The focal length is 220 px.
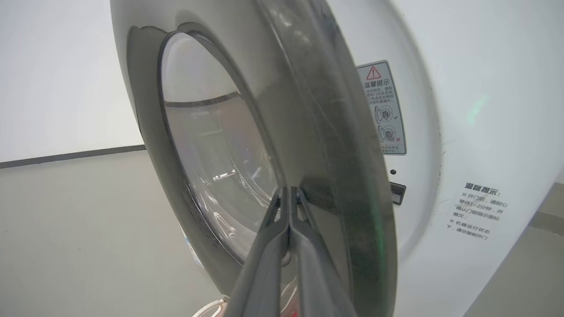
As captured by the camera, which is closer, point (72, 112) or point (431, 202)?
point (431, 202)

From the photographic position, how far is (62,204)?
2.922 ft

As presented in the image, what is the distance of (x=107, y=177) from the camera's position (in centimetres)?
113.8

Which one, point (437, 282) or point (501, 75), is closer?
point (501, 75)

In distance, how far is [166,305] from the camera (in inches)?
21.55

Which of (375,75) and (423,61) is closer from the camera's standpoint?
(423,61)

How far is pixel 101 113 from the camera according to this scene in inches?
46.48

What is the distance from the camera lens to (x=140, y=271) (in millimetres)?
638

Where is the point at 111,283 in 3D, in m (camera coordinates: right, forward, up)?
(-0.490, 0.604, -0.369)

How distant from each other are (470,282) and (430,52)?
184mm

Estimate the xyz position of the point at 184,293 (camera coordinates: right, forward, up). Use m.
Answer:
(-0.258, 0.575, -0.373)

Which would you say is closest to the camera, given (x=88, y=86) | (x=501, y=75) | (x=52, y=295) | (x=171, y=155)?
(x=501, y=75)

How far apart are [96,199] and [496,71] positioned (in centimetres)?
130.8

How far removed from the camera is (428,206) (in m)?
0.18

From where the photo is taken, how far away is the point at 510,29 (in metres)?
0.11

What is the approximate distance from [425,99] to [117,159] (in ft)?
5.16

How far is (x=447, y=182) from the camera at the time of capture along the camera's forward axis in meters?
0.16

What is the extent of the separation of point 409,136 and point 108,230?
1.02 metres

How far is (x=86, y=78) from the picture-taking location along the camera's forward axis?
3.637 ft

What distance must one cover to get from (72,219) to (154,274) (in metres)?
0.54

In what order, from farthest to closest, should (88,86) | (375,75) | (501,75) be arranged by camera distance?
(88,86) → (375,75) → (501,75)

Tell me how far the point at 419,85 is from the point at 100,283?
34.54 inches

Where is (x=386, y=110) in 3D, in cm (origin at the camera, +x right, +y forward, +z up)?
(8.8, 17.6, 3.8)
